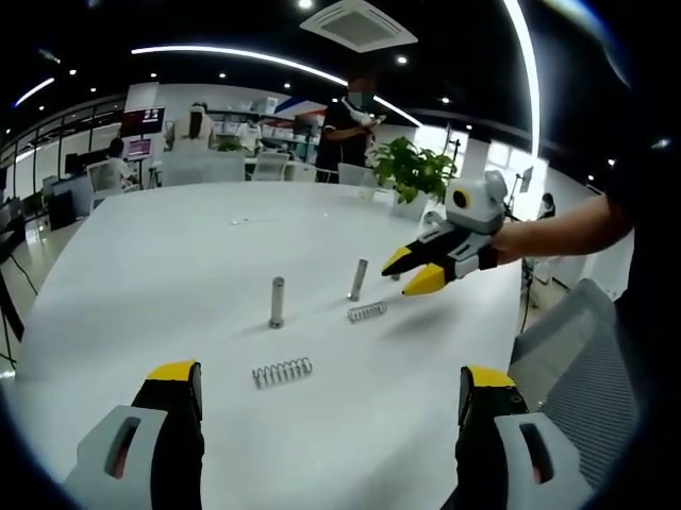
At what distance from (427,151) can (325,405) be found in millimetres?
938

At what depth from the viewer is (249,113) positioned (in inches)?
153.48

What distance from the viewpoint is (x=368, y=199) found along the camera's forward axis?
0.895 metres

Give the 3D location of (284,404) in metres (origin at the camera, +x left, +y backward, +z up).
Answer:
(0.041, -0.152, -0.113)

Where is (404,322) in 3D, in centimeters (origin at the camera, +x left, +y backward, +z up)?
(-8.9, -27.8, -7.6)

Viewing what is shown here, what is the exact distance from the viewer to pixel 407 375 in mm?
199

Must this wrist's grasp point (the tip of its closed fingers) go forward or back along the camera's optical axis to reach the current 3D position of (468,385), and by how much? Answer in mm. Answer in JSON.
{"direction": "back", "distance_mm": 36}

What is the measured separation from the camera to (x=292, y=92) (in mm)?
4079

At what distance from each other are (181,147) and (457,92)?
4.701 m

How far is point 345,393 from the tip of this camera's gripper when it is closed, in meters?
0.078

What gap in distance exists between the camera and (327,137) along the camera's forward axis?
1.501m

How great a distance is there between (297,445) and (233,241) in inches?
14.47

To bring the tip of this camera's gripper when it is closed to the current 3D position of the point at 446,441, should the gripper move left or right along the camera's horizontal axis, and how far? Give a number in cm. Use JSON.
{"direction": "right", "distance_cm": 9.0}

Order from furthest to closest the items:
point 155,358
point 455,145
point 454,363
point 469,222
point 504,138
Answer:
1. point 504,138
2. point 455,145
3. point 469,222
4. point 454,363
5. point 155,358

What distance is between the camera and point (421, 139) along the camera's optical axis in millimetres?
4795

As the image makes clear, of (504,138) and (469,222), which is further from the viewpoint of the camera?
(504,138)

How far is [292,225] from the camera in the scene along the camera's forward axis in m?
0.529

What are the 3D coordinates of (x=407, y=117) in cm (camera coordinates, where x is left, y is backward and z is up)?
(-180.0, -464.7, 373.7)

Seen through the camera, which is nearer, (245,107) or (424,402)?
(424,402)

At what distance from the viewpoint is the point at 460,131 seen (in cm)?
410.7

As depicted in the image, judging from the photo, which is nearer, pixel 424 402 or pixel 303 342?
pixel 424 402

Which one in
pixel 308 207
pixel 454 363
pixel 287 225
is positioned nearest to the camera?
pixel 454 363

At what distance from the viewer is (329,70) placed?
3.280 meters

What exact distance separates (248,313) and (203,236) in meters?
0.255

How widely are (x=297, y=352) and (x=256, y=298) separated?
9.7 centimetres

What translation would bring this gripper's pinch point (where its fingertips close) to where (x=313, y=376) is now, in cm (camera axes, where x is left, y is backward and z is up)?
(2.4, -6.8, -4.2)

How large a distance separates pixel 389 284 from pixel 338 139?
1465 millimetres
